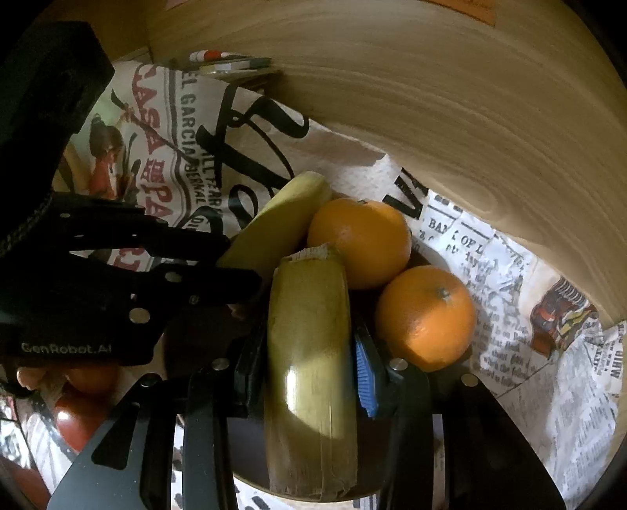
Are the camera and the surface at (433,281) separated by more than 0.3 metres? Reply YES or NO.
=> NO
